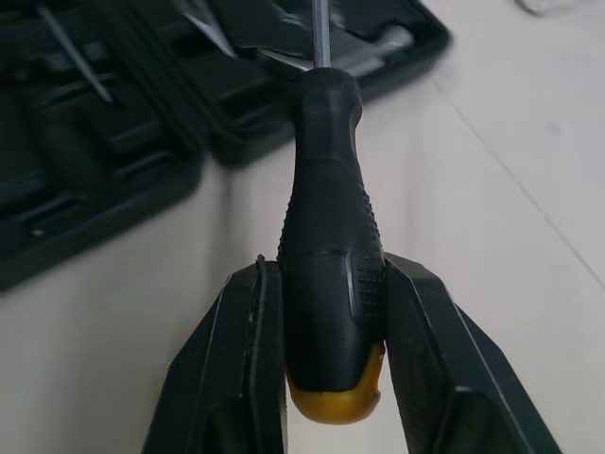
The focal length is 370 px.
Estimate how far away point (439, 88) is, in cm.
28.0
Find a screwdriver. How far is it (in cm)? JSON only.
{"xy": [331, 260], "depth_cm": 8.1}
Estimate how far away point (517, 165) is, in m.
0.262
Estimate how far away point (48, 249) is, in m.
0.151
